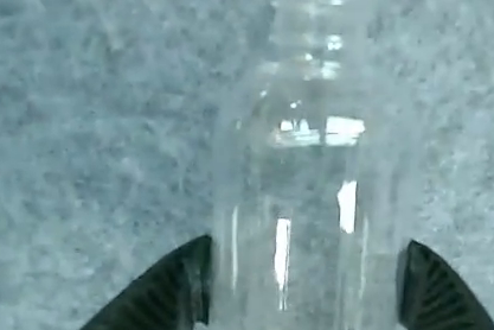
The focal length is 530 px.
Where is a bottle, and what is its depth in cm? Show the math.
Position in the image: (314, 169)
Edges: (216, 205), (409, 211)
Apparent size = sqrt((409 - 216)**2 + (211 - 205)**2) = 193 px
Actual size ~ 4.7 cm
Distance = focal length * actual size / apparent size = 530 * 4.7 / 193 = 12.9 cm
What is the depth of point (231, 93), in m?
0.123
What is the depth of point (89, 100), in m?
0.122
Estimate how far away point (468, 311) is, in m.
0.098
